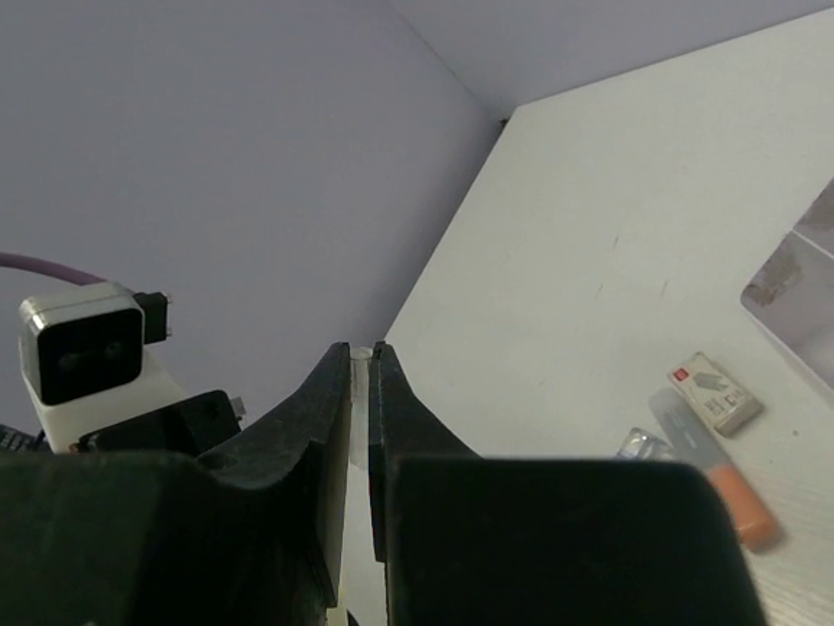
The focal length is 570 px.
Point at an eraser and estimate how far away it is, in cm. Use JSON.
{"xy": [714, 389], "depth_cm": 38.3}
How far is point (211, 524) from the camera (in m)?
0.040
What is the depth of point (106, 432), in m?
0.216
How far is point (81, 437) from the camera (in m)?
0.222
